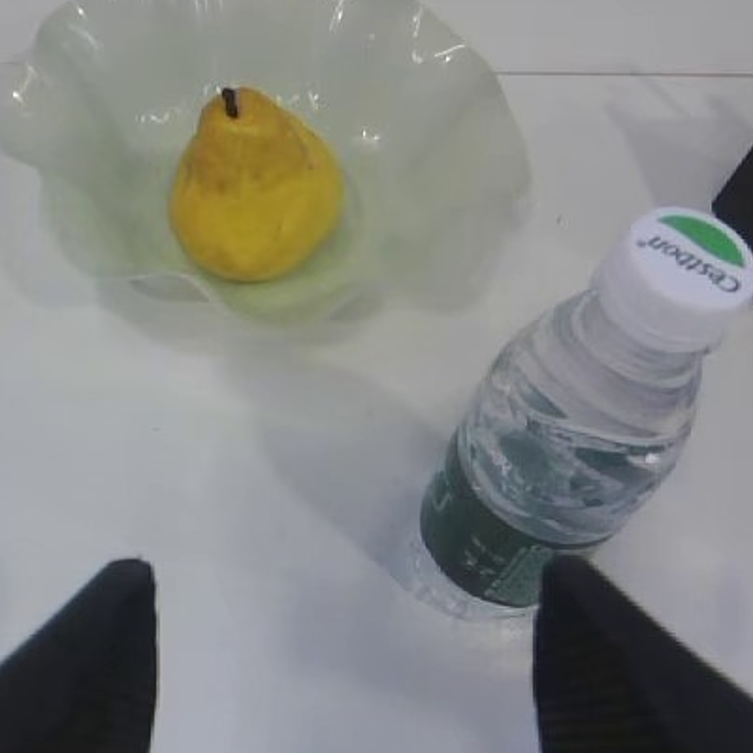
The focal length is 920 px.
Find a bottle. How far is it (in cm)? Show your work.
Location: (575, 430)
Endpoints: (496, 363), (670, 467)
Size in pixels = sqrt((670 - 496)**2 + (467 - 363)**2) = 203 px
Physical size ~ 5.5 cm
Depth = focal length * physical size / size in pixels = 920 * 5.5 / 203 = 24.9 cm
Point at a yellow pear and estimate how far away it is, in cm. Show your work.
Location: (256, 198)
Endpoints: (202, 264), (300, 121)
Size in pixels = sqrt((300 - 202)**2 + (264 - 121)**2) = 173 px
Physical size ~ 7.0 cm
Depth = focal length * physical size / size in pixels = 920 * 7.0 / 173 = 37.2 cm
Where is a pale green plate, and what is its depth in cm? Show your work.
Location: (127, 63)
Endpoints: (22, 69), (512, 204)
Size in pixels = sqrt((512 - 22)**2 + (204 - 69)**2) = 508 px
Physical size ~ 21.3 cm
Depth = focal length * physical size / size in pixels = 920 * 21.3 / 508 = 38.6 cm
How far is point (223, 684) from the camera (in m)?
0.32
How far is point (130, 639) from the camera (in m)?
0.10
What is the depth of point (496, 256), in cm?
43.9
